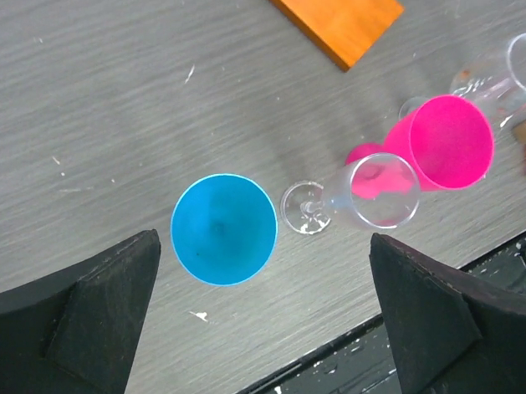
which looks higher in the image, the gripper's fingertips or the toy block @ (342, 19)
The toy block @ (342, 19)
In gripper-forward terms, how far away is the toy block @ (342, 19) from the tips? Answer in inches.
15.5 inches
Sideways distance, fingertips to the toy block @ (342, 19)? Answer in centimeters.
Right 9.9 centimeters
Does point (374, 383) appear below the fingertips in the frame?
Yes
